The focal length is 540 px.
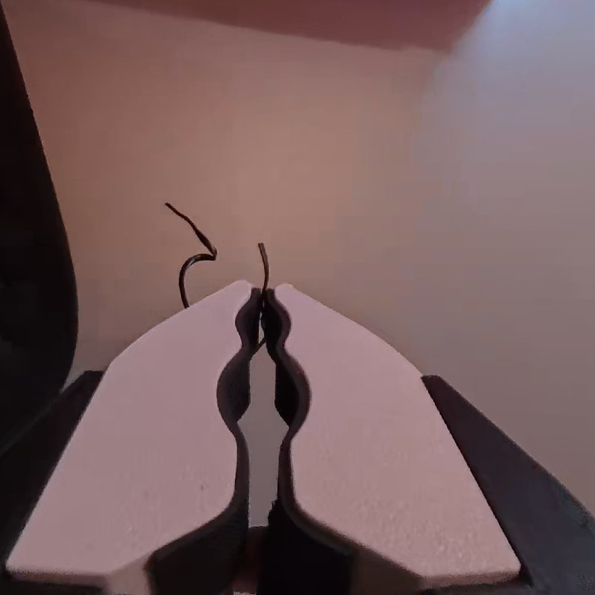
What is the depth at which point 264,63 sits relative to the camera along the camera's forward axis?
211mm

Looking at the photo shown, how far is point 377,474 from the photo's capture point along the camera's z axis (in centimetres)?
7.6

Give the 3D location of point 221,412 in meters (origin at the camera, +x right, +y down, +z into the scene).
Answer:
(-0.013, 0.019, 0.086)

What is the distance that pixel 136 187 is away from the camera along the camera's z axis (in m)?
0.18

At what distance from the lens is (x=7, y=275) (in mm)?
140

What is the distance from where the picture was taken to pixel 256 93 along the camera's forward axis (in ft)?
0.68

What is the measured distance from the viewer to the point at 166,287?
0.18 meters

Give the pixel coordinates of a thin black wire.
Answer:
[211,254]

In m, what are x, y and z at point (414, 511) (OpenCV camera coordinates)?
(0.015, 0.029, 0.071)

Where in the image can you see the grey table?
(489, 237)

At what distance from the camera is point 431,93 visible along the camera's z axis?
0.25 meters

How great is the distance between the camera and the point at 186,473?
7.4 centimetres
